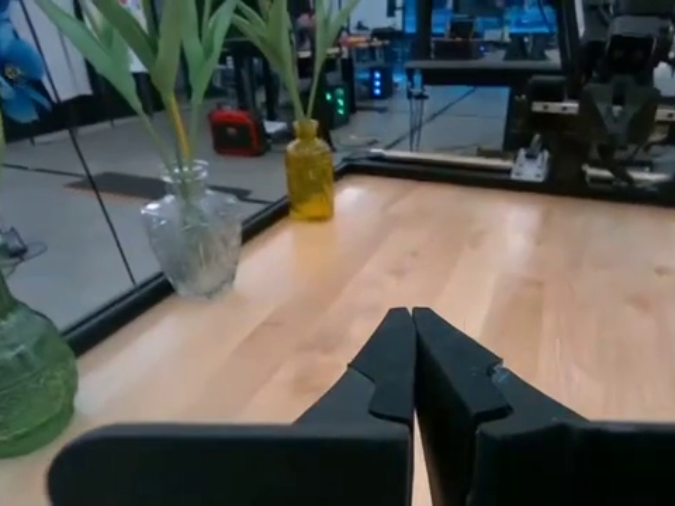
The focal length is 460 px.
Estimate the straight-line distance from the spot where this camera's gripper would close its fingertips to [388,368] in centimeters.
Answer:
3.7

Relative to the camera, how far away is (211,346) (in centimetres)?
39.0

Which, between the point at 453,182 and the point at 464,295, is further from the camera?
the point at 453,182

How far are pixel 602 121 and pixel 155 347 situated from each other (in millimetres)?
464

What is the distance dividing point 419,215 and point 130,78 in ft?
1.283

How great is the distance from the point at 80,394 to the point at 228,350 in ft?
0.356

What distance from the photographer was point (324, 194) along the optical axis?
0.622m

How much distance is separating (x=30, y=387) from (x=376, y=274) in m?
0.311

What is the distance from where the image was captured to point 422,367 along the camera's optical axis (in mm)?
82

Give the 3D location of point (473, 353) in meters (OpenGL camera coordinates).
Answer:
(0.024, -0.018, -0.078)

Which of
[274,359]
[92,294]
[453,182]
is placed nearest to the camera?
[274,359]

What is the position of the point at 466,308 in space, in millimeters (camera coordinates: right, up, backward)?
(121, -52, -422)

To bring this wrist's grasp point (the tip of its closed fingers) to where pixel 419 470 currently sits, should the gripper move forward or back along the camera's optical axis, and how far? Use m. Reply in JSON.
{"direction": "forward", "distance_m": 0.161}

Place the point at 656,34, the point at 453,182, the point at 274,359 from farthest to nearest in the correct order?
the point at 453,182
the point at 656,34
the point at 274,359

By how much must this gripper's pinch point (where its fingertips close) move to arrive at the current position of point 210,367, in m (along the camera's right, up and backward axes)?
(-0.117, -0.070, -0.257)

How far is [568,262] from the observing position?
1.626 feet

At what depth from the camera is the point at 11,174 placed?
3.765 meters

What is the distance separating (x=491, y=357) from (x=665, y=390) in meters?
0.330

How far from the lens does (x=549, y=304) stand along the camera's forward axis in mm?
422

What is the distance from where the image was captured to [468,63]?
127.2cm

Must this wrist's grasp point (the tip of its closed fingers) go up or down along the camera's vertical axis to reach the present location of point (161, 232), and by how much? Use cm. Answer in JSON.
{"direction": "up", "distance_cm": 3.8}

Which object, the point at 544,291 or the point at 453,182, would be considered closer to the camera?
the point at 544,291

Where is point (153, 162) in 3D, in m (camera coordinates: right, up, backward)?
(-1.584, 0.786, -4.062)

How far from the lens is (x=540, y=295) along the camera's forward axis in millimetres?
435

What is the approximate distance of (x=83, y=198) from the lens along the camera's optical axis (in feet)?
10.798

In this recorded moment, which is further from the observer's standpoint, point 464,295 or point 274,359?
point 464,295

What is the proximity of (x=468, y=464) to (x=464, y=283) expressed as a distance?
0.420m
